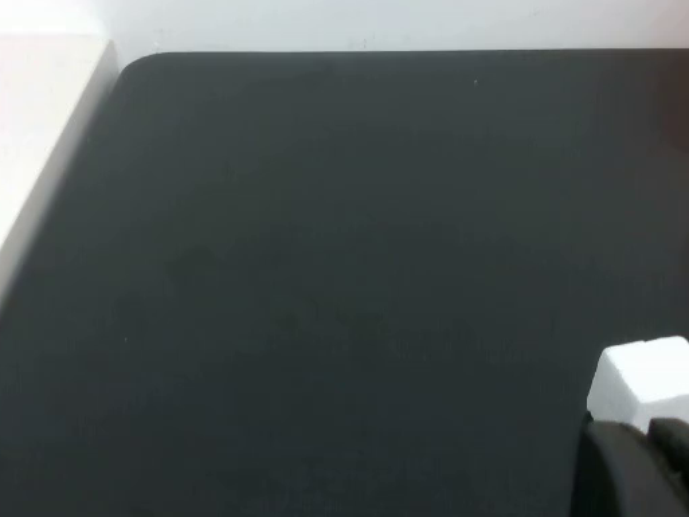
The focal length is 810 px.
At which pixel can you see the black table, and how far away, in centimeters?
(298, 292), 37.9 centimeters

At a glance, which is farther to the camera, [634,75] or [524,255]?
[634,75]

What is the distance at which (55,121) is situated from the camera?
0.500 metres

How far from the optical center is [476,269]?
39.1 centimetres

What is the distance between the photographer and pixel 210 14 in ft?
1.864

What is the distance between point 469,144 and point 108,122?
222 millimetres

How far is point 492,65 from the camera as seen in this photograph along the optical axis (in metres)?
0.556

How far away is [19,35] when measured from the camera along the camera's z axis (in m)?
0.589

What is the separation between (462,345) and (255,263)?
11.0 centimetres

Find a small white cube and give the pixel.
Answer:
(653, 380)

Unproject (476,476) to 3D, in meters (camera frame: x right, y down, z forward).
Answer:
(0.048, 0.080, 0.300)

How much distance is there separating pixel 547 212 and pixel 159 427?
22.7 centimetres

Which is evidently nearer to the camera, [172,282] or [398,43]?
[172,282]

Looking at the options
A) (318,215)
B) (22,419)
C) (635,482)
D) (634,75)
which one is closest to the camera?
(635,482)

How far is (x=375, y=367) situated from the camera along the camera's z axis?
0.341 meters

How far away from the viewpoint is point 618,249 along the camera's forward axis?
1.320 feet

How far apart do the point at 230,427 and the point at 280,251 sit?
0.111 metres

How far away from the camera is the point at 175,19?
572 mm

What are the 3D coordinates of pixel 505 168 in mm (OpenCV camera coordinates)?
(90, -50, 458)
